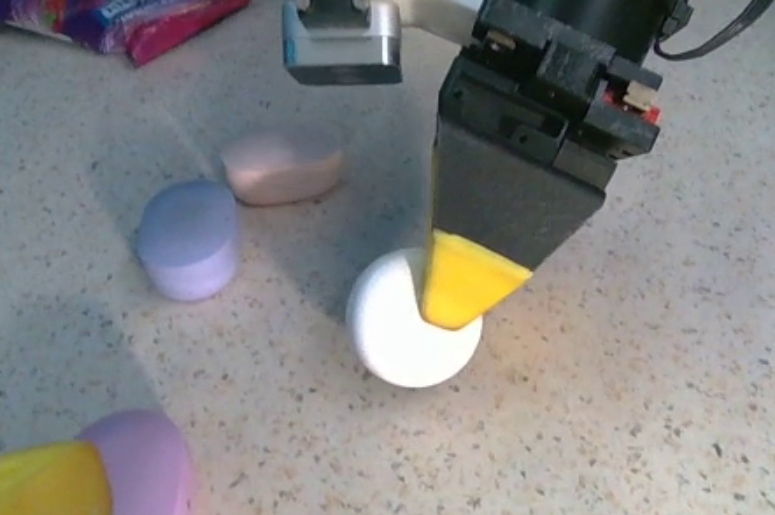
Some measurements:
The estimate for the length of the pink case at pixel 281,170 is 5.8 centimetres.
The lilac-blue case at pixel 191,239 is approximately 4.2 centimetres in width.
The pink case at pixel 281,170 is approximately 3.8 centimetres in width.
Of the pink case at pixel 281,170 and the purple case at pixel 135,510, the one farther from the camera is the pink case.
